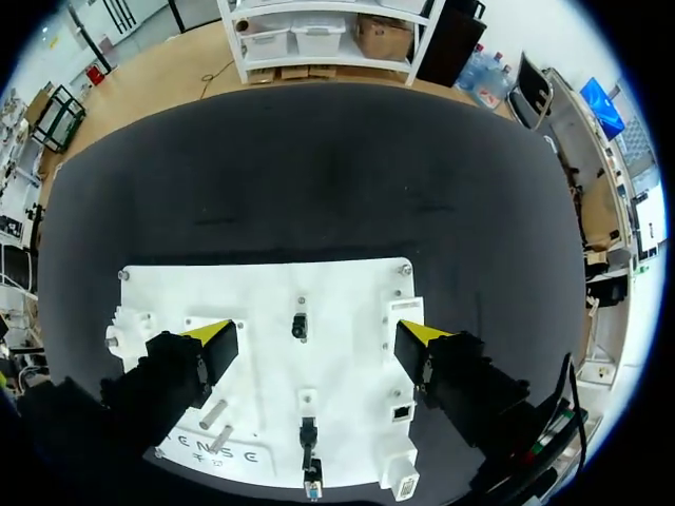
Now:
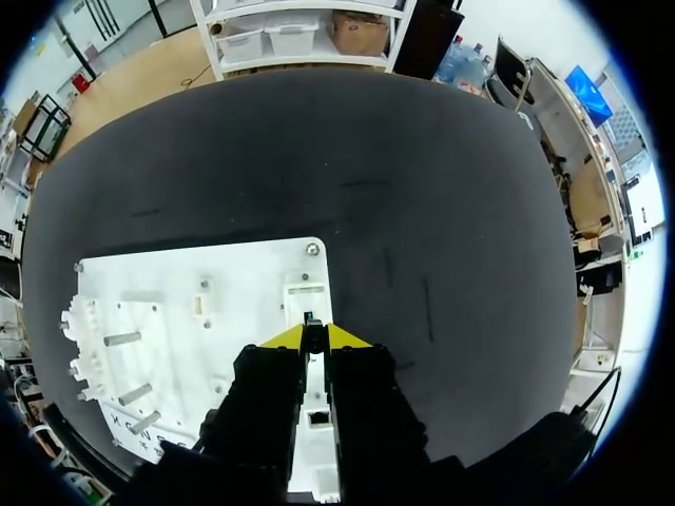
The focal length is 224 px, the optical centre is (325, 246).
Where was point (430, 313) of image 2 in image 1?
[481, 320]
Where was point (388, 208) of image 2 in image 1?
[454, 232]
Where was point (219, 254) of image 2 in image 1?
[315, 272]
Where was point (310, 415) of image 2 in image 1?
[395, 411]
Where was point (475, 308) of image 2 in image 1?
[511, 316]
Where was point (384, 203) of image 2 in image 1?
[451, 228]
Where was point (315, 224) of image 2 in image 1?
[398, 243]
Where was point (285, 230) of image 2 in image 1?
[375, 249]
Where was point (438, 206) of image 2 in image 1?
[488, 230]
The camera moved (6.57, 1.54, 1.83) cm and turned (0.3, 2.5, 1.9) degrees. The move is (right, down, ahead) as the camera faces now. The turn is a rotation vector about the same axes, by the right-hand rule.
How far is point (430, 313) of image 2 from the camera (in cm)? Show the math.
Same point in image 1: (481, 320)
Lens distortion: too large to triangulate
Estimated depth ≈ 16.7 cm
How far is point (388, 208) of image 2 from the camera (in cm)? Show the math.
Same point in image 1: (454, 232)
Lens distortion: too large to triangulate
Estimated depth ≈ 18.3 cm
